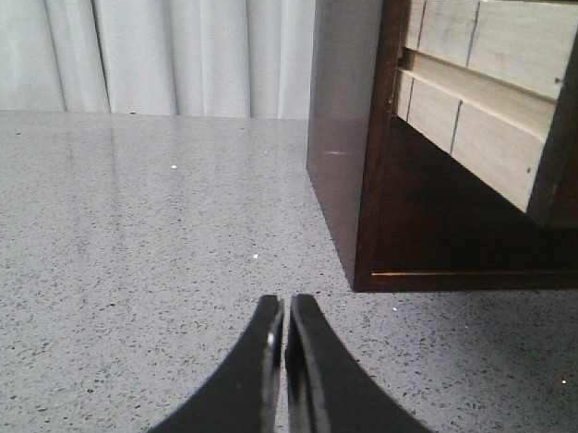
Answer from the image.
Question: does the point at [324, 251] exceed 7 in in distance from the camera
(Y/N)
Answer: Y

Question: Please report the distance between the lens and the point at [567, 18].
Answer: roughly 12 cm

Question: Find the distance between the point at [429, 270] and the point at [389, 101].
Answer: roughly 11 cm

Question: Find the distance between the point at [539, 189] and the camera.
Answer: roughly 14 cm

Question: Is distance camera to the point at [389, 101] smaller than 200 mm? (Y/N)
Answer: N

